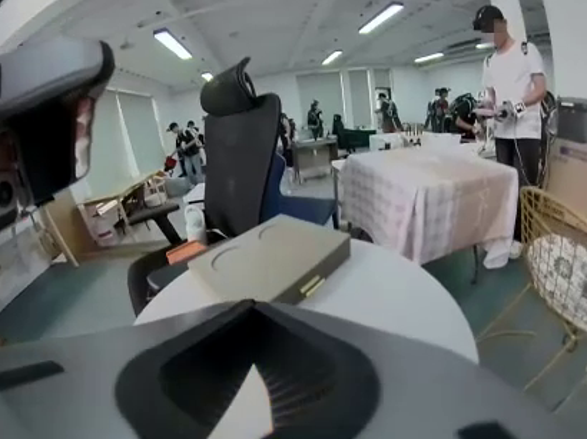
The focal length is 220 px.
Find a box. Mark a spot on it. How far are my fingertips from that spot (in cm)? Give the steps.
Where the fingertips would meet: at (249, 300), depth ≈ 10.7 cm
Box: at (269, 258), depth ≈ 35.0 cm
Forward = object depth - fingertip depth = 35.0 - 10.7 = 24.3 cm
Right of the fingertips ≈ 1.9 cm
Down from the fingertips ≈ 4.5 cm
Total distance = sqrt(forward^2 + right^2 + down^2) = sqrt(24.3^2 + 1.9^2 + 4.5^2) = 24.8 cm
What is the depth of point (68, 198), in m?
2.312
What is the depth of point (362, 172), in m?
0.992
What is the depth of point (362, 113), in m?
5.095
